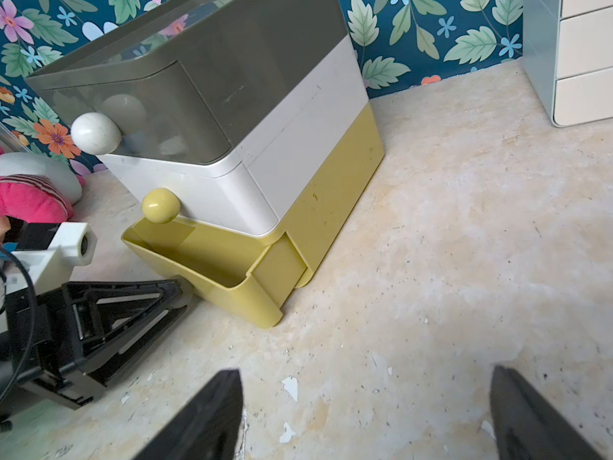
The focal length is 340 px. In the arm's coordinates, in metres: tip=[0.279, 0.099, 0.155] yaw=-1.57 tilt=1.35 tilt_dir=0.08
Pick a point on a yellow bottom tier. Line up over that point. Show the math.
Yellow bottom tier: at (260, 298)
Where the gripper would land: below the image
Offset right in the image ≈ -0.121 m
Offset up in the image ≈ 0.119 m
Image right, in the arm's axes = (cos(yaw), sin(yaw)) = (cos(-1.57), sin(-1.57)) = (0.001, -1.000)
Image up, in the arm's axes = (-sin(yaw), cos(yaw)) = (1.000, 0.001)
Move = offset right × image right + offset up × image up = -0.121 × (0.001, -1.000) + 0.119 × (1.000, 0.001) = (0.119, 0.121) m
Goal = tip + move = (0.279, 0.099) + (0.119, 0.121) = (0.398, 0.220) m
Length of the move = √(0.119² + 0.121²) = 0.170 m
Lined up to begin with (within 0.02 m)? 0.170 ≥ 0.02, so no
